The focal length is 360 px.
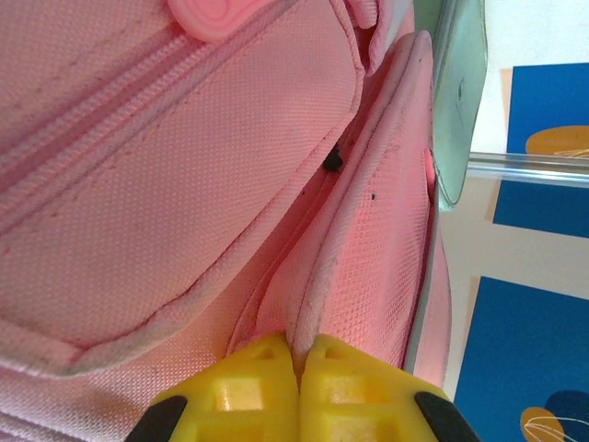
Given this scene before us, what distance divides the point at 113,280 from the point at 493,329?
740 millimetres

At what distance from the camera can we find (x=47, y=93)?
0.203ft

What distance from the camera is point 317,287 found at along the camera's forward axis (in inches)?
3.59

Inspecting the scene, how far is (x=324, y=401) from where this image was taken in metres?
0.062

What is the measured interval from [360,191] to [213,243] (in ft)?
0.153

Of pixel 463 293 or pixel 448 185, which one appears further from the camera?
pixel 463 293

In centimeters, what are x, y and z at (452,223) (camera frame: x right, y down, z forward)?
(32.9, 0.6, 75.4)

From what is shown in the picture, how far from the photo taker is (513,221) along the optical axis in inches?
27.86

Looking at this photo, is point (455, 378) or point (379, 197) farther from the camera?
point (455, 378)

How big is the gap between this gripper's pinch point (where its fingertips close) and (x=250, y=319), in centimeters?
1.8

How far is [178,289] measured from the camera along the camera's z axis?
8.0 centimetres

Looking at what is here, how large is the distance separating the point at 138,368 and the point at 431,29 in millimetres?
347

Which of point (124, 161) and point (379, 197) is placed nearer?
point (124, 161)

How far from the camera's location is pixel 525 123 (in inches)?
24.33

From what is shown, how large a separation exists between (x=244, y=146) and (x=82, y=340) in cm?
5.4

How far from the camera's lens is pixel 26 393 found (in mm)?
67

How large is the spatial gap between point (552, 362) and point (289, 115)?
2.392 feet

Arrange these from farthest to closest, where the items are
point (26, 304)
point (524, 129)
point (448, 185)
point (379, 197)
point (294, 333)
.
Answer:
point (524, 129) → point (448, 185) → point (379, 197) → point (294, 333) → point (26, 304)

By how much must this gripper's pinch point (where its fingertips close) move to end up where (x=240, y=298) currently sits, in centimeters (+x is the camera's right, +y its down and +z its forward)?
(-1.7, -1.3, 0.8)

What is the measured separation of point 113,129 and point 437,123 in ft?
1.048

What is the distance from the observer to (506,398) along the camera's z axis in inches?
24.48

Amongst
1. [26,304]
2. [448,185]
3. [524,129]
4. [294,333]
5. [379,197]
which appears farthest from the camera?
[524,129]

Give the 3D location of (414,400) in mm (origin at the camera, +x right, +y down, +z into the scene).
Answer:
(20, 30, 61)

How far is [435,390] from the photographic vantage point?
0.210ft

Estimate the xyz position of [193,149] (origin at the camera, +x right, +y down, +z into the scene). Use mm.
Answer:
(-22, -16, 79)

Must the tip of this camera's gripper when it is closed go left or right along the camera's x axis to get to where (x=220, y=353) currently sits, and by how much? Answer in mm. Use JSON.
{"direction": "left", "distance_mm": 22}

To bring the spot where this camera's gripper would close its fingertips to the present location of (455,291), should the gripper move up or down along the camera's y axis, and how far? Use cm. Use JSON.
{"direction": "down", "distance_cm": 10.5}
